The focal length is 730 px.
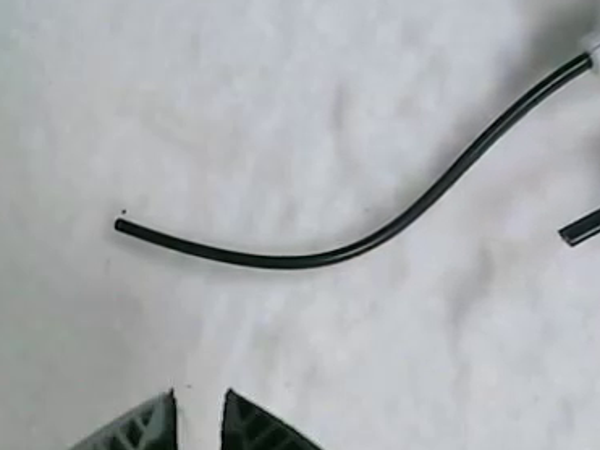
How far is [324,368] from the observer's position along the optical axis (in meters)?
0.159

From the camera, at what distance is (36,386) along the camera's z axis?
6.18 inches

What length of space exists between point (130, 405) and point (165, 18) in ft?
0.295

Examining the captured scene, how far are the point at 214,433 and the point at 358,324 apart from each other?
0.039 meters

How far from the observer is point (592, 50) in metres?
0.161

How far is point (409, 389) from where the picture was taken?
15.9cm

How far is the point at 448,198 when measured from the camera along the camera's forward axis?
16.7 centimetres

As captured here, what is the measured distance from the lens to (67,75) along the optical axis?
6.76 inches

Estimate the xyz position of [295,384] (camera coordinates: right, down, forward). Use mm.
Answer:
(-1, 34, 158)

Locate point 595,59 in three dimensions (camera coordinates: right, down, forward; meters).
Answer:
(0.059, -0.033, 0.162)

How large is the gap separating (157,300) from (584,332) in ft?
0.297

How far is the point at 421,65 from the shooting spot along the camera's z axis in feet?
0.569

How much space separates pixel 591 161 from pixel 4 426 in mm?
140

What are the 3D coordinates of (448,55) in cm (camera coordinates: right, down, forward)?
(3.3, -3.7, 17.4)

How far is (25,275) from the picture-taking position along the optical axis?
16.2 cm

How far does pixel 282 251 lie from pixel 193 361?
0.031m

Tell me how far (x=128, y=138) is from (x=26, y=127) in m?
0.025

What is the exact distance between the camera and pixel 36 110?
0.557 feet
